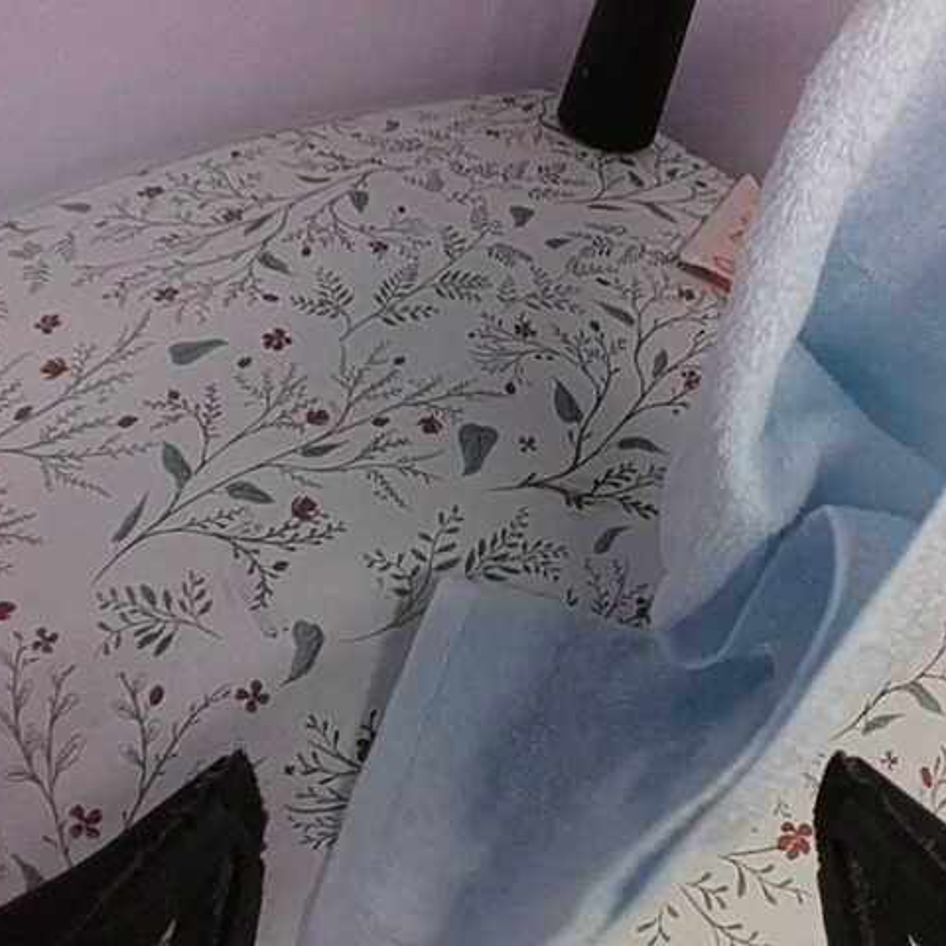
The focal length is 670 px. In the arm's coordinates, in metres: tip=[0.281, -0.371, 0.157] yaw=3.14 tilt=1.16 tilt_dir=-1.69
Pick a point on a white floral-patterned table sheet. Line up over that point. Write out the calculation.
White floral-patterned table sheet: at (253, 389)
Going straight down, the gripper lands at: (433, 874)
Gap right in the picture ≈ -0.111 m
Gap up in the picture ≈ 0.210 m
Picture right, in the arm's axes = (cos(yaw), sin(yaw)) = (cos(3.14), sin(3.14)) = (-1.000, 0.002)
Picture up, in the arm's axes = (-sin(yaw), cos(yaw)) = (-0.002, -1.000)
Move = gap right × picture right + gap up × picture up = -0.111 × (-1.000, 0.002) + 0.210 × (-0.002, -1.000) = (0.111, -0.210) m
New position = tip + move = (0.281, -0.371) + (0.111, -0.210) = (0.392, -0.581) m
Length of the move = √(0.111² + (-0.210)²) = 0.238 m
Lined up before moving (within 0.02 m)? 0.238 ≥ 0.02, so no
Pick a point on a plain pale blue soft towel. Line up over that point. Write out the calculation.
Plain pale blue soft towel: at (586, 708)
Going straight down, the gripper lands at: (433, 874)
Gap right in the picture ≈ 0.056 m
Gap up in the picture ≈ 0.069 m
Picture right, in the arm's axes = (cos(yaw), sin(yaw)) = (cos(3.14), sin(3.14)) = (-1.000, 0.002)
Picture up, in the arm's axes = (-sin(yaw), cos(yaw)) = (-0.002, -1.000)
Move = gap right × picture right + gap up × picture up = 0.056 × (-1.000, 0.002) + 0.069 × (-0.002, -1.000) = (-0.056, -0.069) m
New position = tip + move = (0.281, -0.371) + (-0.056, -0.069) = (0.225, -0.440) m
Length of the move = √((-0.056)² + (-0.069)²) = 0.089 m
Lined up before moving (within 0.02 m)? 0.089 ≥ 0.02, so no
